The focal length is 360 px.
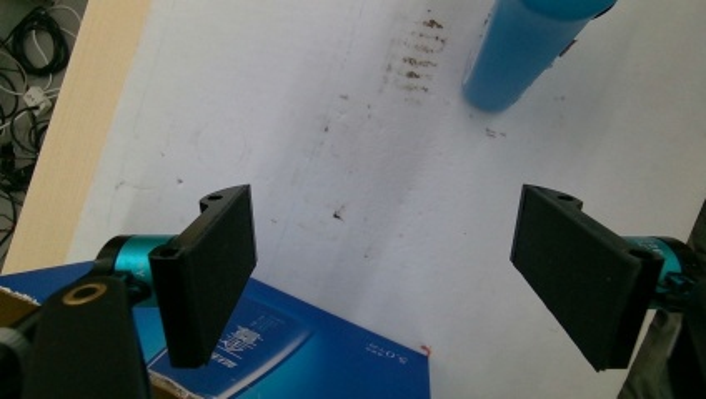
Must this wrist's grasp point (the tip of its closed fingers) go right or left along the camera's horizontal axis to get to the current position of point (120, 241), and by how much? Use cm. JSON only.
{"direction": "left", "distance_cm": 6.3}

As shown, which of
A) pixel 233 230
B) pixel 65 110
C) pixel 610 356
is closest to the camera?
pixel 610 356

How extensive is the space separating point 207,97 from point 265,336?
0.225 metres

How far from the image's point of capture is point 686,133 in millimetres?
270

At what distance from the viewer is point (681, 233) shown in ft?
0.887

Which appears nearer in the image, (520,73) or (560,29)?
(560,29)

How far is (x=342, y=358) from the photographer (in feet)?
0.799

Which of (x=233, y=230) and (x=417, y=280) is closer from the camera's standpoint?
(x=233, y=230)

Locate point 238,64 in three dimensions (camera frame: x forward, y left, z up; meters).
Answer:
(0.331, 0.103, 0.124)

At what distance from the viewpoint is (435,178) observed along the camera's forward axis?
0.299 m

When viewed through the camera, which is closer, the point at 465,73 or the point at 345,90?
the point at 465,73

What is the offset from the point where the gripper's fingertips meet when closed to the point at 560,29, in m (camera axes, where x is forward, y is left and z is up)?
(0.042, -0.080, 0.080)

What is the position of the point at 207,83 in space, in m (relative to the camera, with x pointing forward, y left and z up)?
(0.336, 0.135, 0.107)

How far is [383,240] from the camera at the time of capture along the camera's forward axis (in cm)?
30.6

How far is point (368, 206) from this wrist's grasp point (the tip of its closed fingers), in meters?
0.196

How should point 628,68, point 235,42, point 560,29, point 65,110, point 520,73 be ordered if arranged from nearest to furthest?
point 560,29 → point 520,73 → point 628,68 → point 235,42 → point 65,110

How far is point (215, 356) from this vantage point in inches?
7.56

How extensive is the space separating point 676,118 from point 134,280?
0.360m

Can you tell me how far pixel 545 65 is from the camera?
0.647ft

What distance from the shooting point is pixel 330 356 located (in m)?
0.241

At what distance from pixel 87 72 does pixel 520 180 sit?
443 mm

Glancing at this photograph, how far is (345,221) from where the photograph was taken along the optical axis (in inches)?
12.27

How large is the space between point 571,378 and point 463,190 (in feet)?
0.554

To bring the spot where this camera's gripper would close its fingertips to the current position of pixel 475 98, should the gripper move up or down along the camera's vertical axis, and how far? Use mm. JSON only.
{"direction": "up", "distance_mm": 84}

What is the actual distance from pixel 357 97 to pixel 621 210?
0.750 ft

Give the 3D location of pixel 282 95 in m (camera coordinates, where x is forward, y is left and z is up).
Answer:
(0.323, 0.062, 0.093)
